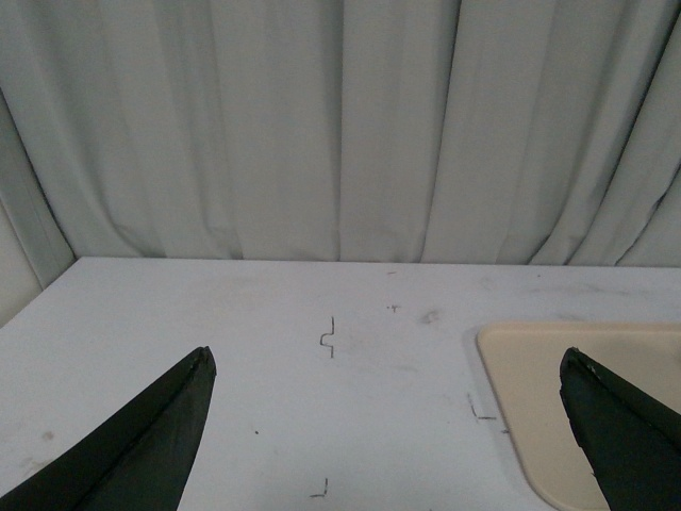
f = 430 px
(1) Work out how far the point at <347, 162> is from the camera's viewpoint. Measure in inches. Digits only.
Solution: 20.6
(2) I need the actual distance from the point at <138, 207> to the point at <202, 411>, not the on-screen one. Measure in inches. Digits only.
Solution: 22.1
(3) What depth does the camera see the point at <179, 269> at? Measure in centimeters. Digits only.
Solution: 61.5
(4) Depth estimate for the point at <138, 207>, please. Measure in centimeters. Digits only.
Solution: 58.4
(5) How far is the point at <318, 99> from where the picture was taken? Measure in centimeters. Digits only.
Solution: 48.7
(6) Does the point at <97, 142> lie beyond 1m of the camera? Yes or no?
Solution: No
